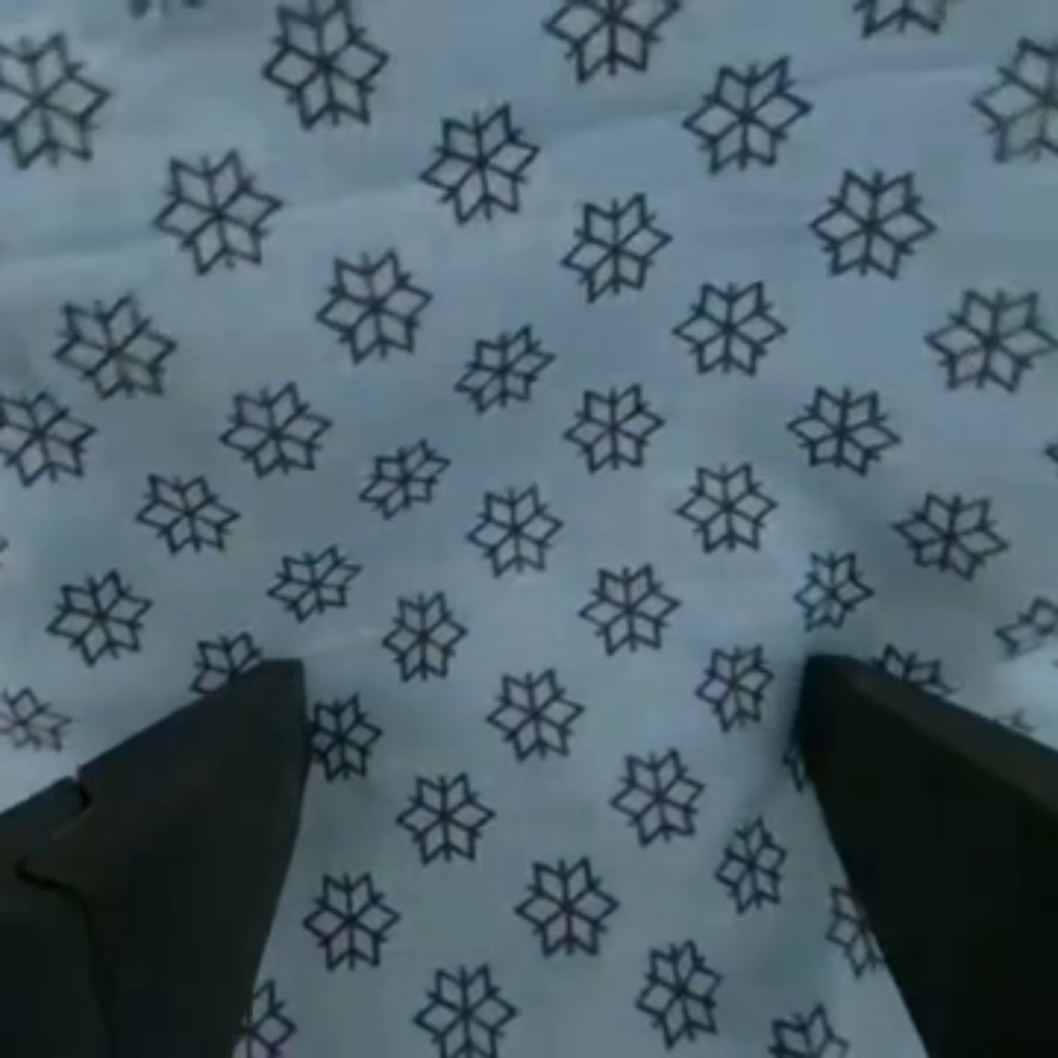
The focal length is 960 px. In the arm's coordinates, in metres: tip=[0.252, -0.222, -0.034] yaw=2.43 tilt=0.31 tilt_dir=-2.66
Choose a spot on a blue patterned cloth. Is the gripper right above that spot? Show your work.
Blue patterned cloth: at (630, 354)
Where the gripper would land: (541, 706)
Gap right in the image ~ 0.006 m
Gap up in the image ~ 0.039 m
Image right, in the arm's axes = (cos(yaw), sin(yaw)) = (cos(2.43), sin(2.43)) = (-0.757, 0.653)
Image up, in the arm's axes = (-sin(yaw), cos(yaw)) = (-0.653, -0.757)
Move = gap right * image right + gap up * image up = 0.006 * (-0.757, 0.653) + 0.039 * (-0.653, -0.757) = (-0.030, -0.026) m
Target = tip + move = (0.252, -0.222) + (-0.030, -0.026) = (0.222, -0.248) m
Distance to move = sqrt((-0.030)**2 + (-0.026)**2) = 0.040 m
Lined up (within 0.02 m)? 0.040 >= 0.02, so no
